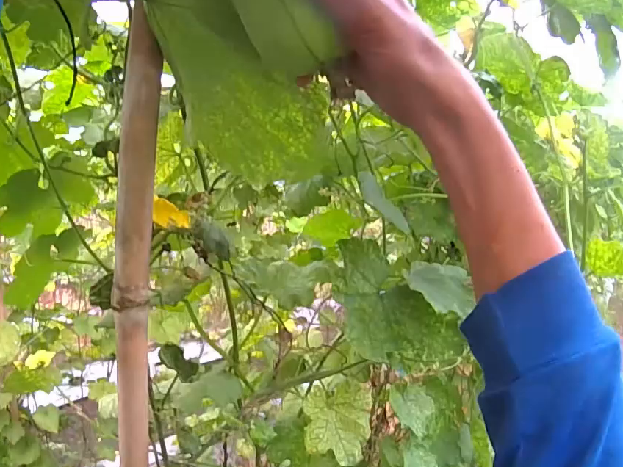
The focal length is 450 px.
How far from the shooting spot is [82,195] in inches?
17.47

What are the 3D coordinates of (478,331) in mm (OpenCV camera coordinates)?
(87, 46, 216)

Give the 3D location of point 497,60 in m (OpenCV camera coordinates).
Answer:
(0.237, -0.221, 0.501)

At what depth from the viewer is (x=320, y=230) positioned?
3.358ft

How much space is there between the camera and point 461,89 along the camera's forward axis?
0.21 m

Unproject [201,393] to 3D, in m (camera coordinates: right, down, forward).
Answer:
(-0.132, 0.194, 0.513)

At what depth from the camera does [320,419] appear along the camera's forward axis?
1.707 feet

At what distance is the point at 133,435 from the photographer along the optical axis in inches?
15.02

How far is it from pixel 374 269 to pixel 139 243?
0.34m

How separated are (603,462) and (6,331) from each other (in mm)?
1662

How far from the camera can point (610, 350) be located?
16.7 cm

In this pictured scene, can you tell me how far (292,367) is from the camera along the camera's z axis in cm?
75.4

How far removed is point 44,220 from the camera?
1.368ft

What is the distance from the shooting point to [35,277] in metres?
0.43
